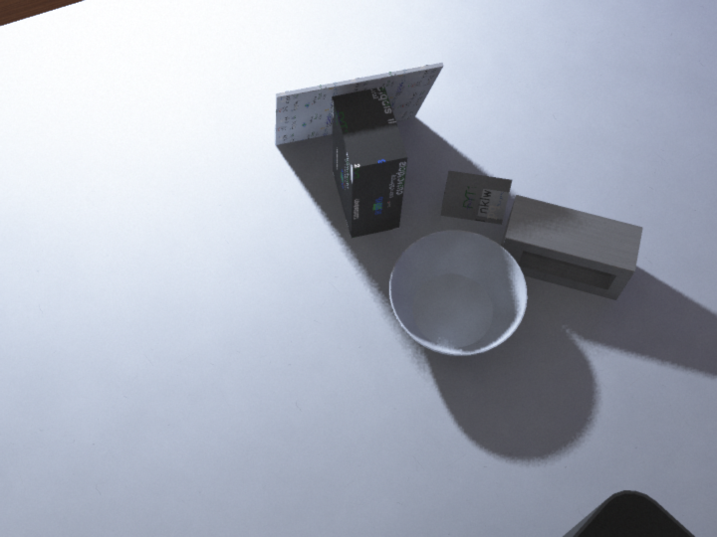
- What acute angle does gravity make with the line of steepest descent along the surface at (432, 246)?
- 24°
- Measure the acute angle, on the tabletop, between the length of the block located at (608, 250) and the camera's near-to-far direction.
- 75°
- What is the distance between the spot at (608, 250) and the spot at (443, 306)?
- 145 millimeters
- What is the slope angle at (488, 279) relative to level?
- 55°
